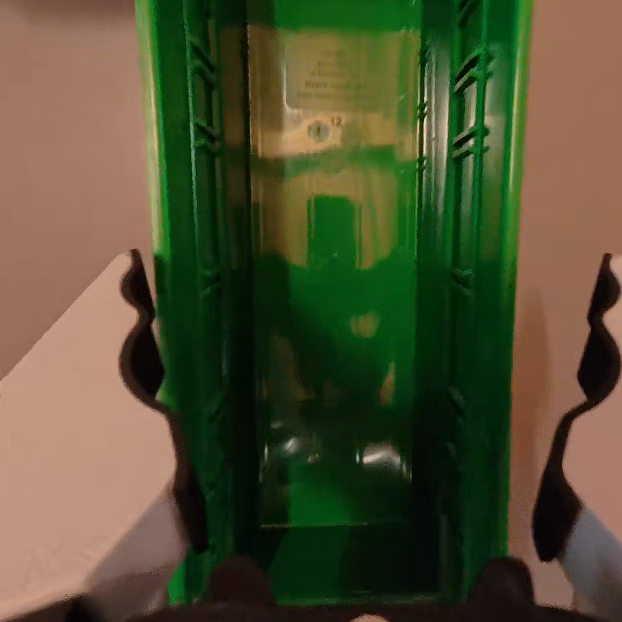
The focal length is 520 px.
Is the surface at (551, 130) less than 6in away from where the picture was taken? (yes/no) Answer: No.
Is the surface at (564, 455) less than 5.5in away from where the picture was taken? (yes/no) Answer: Yes.
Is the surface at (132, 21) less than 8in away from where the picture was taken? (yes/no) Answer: No.
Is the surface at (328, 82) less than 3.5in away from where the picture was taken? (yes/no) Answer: No.
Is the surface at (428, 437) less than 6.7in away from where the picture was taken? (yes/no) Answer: No.
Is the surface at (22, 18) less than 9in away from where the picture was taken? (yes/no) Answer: No.
